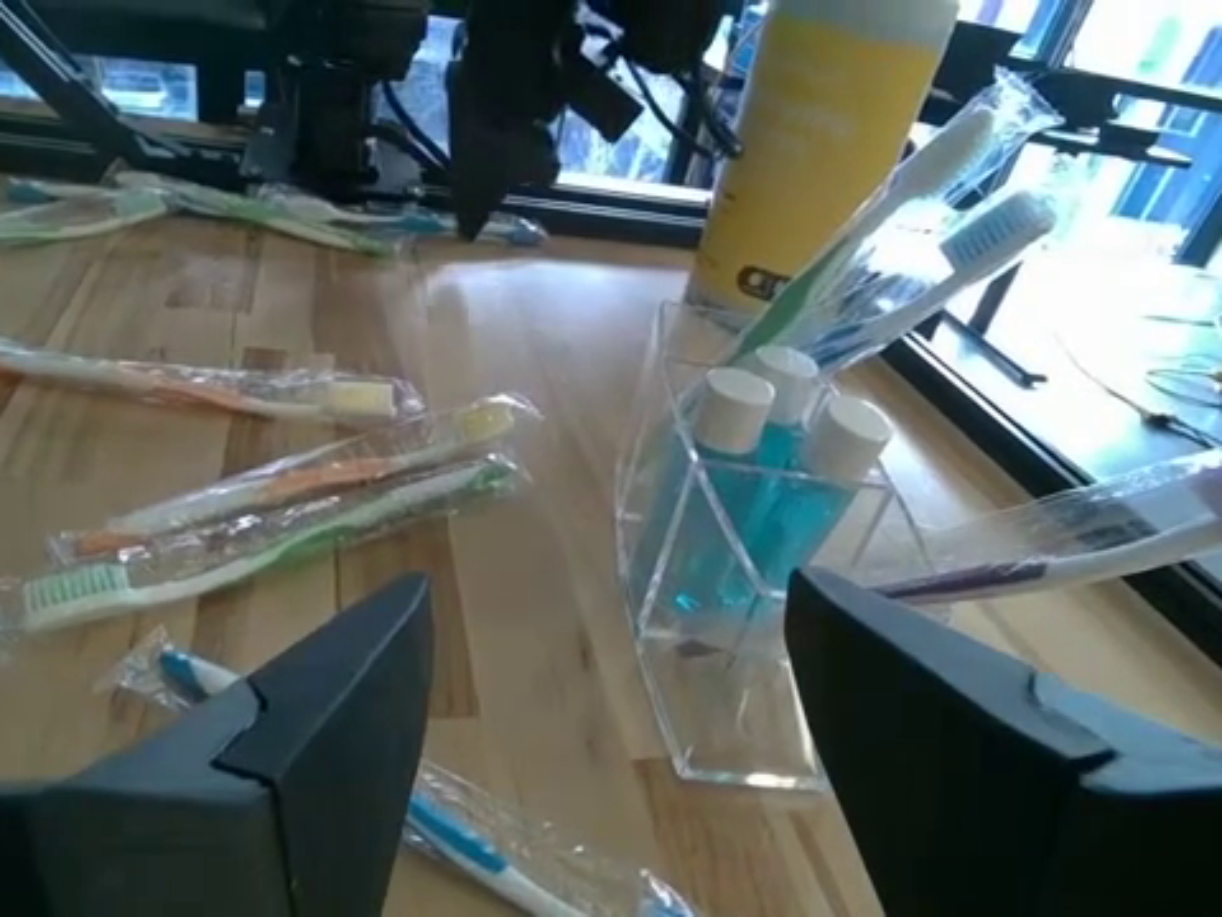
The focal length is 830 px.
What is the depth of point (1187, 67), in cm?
382.3
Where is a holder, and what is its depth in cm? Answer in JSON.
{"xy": [765, 755], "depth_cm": 26.3}
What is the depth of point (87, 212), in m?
0.495
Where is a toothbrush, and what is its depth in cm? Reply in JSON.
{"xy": [482, 421], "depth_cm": 37.2}
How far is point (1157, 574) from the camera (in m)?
0.372
